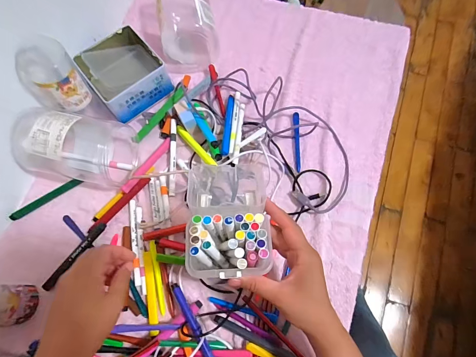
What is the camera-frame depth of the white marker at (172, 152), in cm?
46.4
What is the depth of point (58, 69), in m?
0.376
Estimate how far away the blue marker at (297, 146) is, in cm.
47.7
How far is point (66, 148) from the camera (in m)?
0.378
